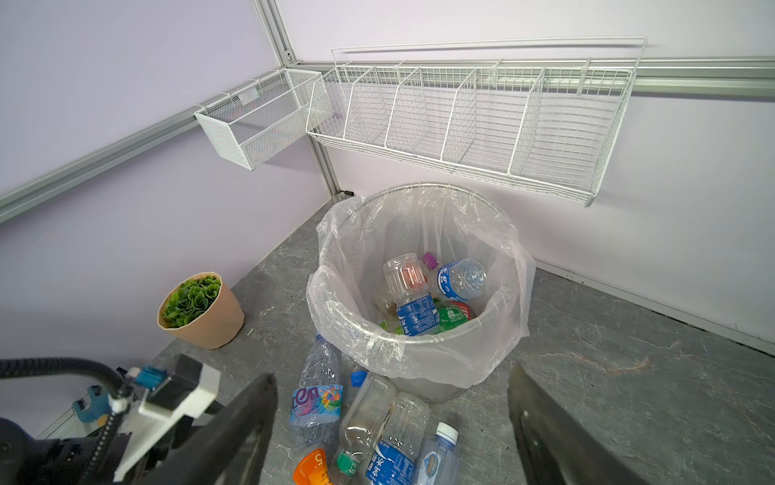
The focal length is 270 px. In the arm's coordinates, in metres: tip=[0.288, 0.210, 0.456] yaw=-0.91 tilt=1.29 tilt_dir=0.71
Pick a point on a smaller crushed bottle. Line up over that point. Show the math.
Smaller crushed bottle: at (415, 308)
Spot straight below the gripper: below the picture
Offset right in the picture: about -0.004 m
Offset up in the picture: about 0.206 m
Picture right, in the arm's axes = (cos(yaw), sin(yaw)) = (cos(-0.91), sin(-0.91)) = (0.614, -0.790)
Picture up, in the arm's axes = (-sin(yaw), cos(yaw)) = (0.790, 0.614)
Move = offset right * picture right + offset up * picture up = -0.004 * (0.614, -0.790) + 0.206 * (0.790, 0.614) = (0.160, 0.130) m
New position = tip + move = (0.288, 0.210) + (0.160, 0.130) = (0.448, 0.340) m
Distance to move = sqrt(0.160^2 + 0.130^2) = 0.206 m
Lined up before the move (within 0.02 m)? 0.206 >= 0.02, so no
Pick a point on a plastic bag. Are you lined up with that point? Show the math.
Plastic bag: at (442, 219)
Spot straight below the gripper: below the picture
Offset right in the picture: about 0.057 m
Offset up in the picture: about 0.318 m
Picture right, in the arm's axes = (cos(yaw), sin(yaw)) = (cos(-0.91), sin(-0.91)) = (0.614, -0.790)
Picture up, in the arm's axes = (-sin(yaw), cos(yaw)) = (0.790, 0.614)
Move = offset right * picture right + offset up * picture up = 0.057 * (0.614, -0.790) + 0.318 * (0.790, 0.614) = (0.286, 0.150) m
New position = tip + move = (0.288, 0.210) + (0.286, 0.150) = (0.574, 0.360) m
Distance to move = sqrt(0.286^2 + 0.150^2) = 0.323 m
Lined up (within 0.02 m)? 0.323 >= 0.02, so no
